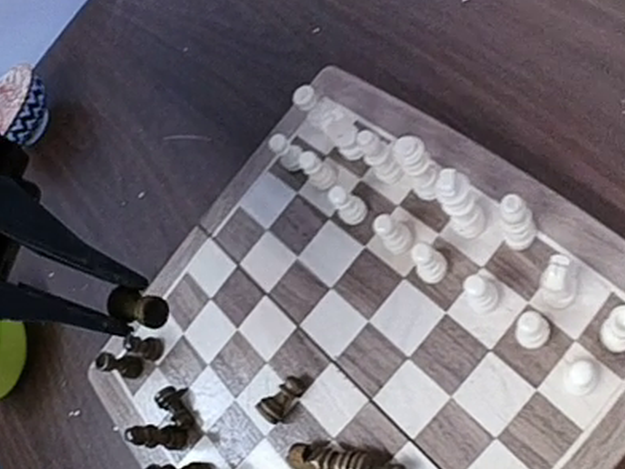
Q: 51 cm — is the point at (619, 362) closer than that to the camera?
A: yes
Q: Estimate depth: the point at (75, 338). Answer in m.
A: 0.425 m
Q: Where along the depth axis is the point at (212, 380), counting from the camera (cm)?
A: 31.9 cm
